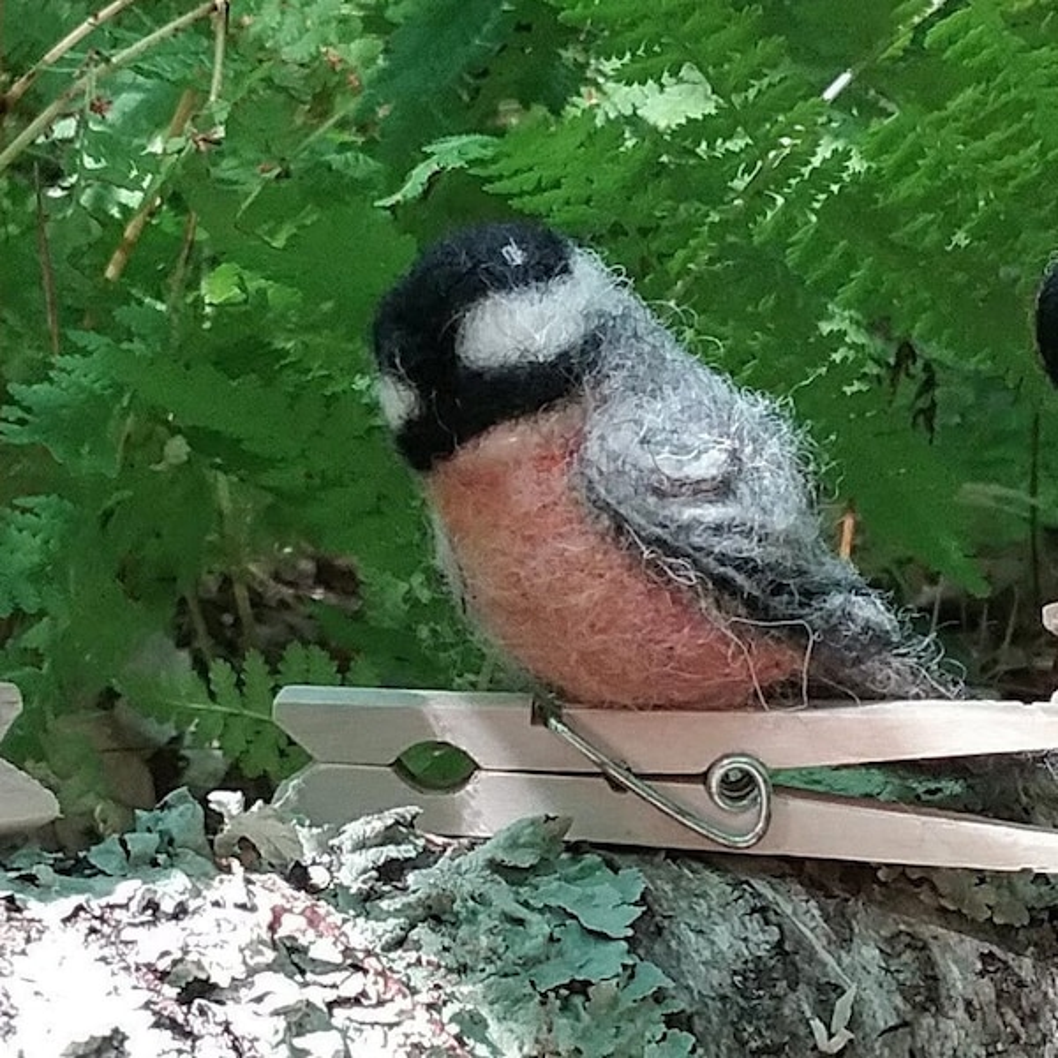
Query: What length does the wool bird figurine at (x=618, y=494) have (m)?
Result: 0.051
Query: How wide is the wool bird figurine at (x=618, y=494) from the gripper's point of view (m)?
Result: 0.026
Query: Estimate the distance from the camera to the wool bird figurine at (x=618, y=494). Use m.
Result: 0.189
